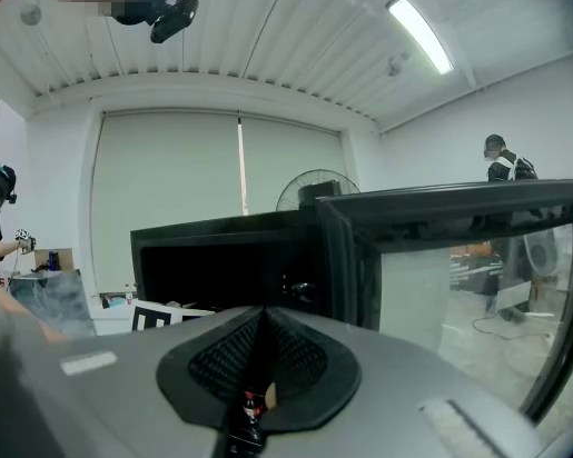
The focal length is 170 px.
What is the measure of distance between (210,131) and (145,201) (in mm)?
1074

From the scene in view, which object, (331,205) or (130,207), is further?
(130,207)

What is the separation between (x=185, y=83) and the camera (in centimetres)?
123.5

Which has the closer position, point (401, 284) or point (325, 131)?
point (401, 284)

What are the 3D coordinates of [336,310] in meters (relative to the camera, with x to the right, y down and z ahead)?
(0.036, 0.057, 0.111)

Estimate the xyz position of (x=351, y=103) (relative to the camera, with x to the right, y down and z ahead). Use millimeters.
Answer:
(1035, -1885, 2159)

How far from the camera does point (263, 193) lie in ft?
6.30

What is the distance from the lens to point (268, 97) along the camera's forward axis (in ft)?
5.51

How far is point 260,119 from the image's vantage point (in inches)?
75.22

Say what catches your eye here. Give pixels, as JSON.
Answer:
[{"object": "fan", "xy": [323, 183]}]

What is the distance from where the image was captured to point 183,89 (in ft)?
4.11

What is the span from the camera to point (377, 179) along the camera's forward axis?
2612mm

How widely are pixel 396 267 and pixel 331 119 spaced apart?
8.867 ft

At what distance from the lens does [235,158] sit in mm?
1775

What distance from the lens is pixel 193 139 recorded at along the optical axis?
5.085 ft

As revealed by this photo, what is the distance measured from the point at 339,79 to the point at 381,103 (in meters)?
0.91

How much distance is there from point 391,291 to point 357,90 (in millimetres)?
2770

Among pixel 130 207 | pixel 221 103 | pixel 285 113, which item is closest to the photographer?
pixel 130 207
